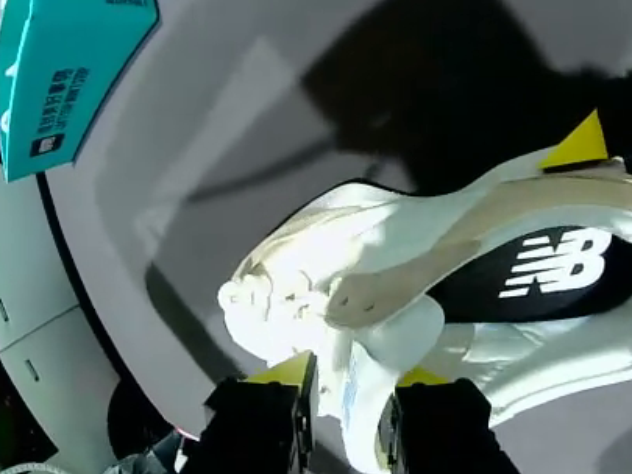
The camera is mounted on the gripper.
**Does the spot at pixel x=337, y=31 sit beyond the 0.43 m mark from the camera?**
No.

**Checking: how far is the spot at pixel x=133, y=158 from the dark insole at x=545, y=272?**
0.396 m.

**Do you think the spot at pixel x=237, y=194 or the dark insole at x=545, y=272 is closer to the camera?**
The dark insole at x=545, y=272.

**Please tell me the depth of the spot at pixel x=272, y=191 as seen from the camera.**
0.243 m.

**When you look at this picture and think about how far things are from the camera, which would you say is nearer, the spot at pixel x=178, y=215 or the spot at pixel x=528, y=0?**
The spot at pixel x=528, y=0.

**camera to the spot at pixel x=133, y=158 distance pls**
0.335 m.

